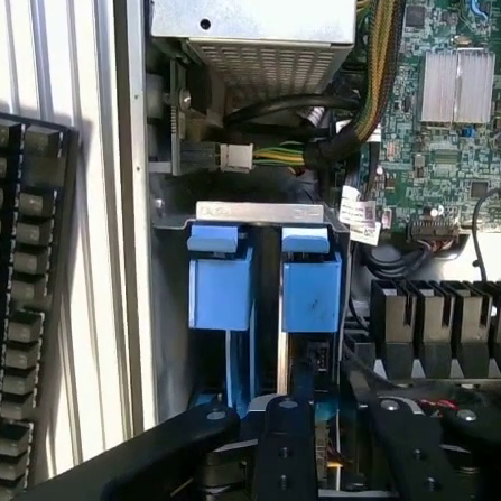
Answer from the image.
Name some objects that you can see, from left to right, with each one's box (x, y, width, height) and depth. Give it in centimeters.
- blue plastic drive caddy: [187, 224, 66, 107], 16.0 cm
- black cable bundle: [224, 94, 135, 33], 21.0 cm
- blue plastic drive caddy: [281, 228, 61, 105], 15.9 cm
- black cable bundle: [360, 245, 73, 35], 29.1 cm
- black plastic bracket: [408, 281, 46, 98], 23.1 cm
- silver heat sink: [420, 50, 75, 74], 27.5 cm
- black plastic bracket: [442, 281, 50, 98], 23.2 cm

